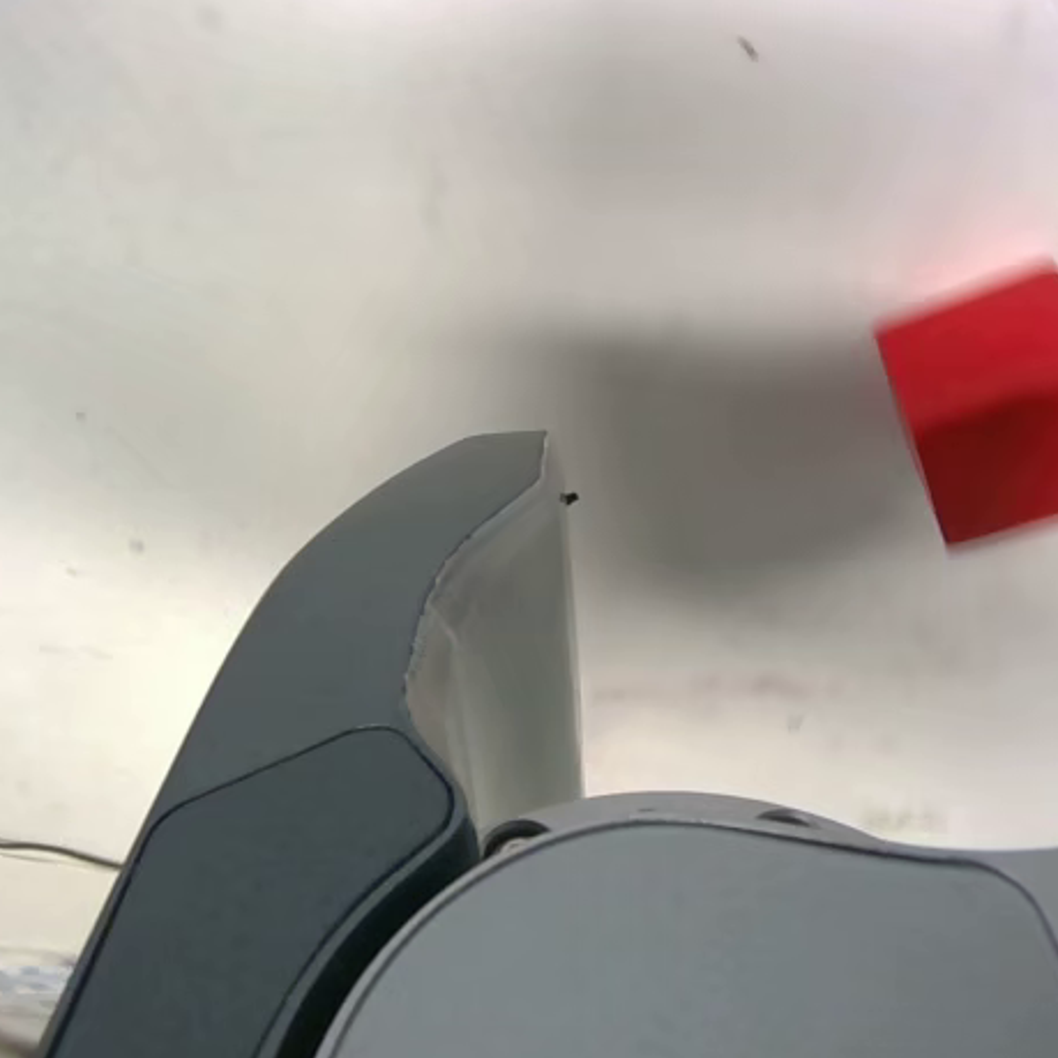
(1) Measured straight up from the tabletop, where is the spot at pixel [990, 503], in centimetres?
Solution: 4.2 cm.
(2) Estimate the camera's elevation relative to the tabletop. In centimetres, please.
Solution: 19.0 cm.
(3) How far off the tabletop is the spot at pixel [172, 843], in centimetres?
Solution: 15.8 cm.
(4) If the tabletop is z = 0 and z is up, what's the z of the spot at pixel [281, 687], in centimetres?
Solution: 14.2 cm.
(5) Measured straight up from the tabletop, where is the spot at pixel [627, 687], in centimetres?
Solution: 0.0 cm.
